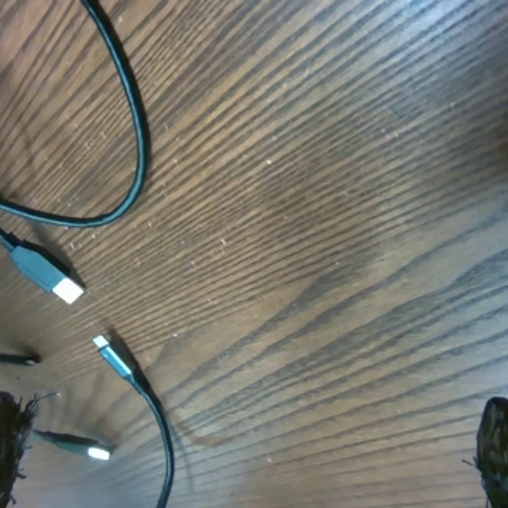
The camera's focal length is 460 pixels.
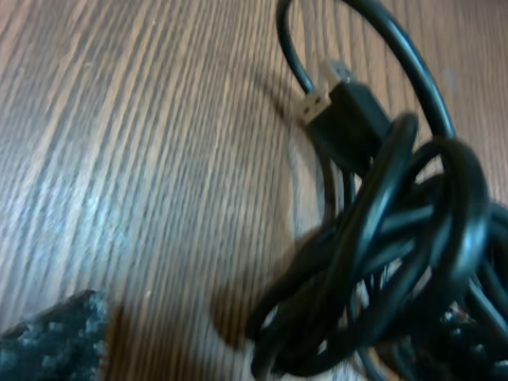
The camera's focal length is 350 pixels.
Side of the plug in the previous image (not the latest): left.
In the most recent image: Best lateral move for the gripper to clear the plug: left.
